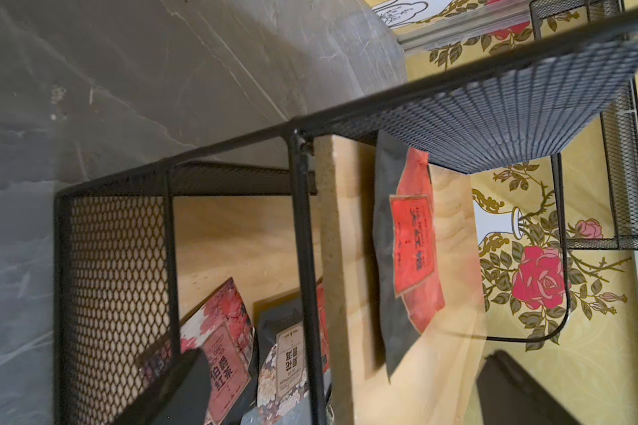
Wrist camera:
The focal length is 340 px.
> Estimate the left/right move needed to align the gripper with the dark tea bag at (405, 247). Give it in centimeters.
2.7 cm to the right.
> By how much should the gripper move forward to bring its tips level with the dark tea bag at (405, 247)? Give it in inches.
2.0 in.
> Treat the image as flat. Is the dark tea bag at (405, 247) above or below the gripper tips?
Above.
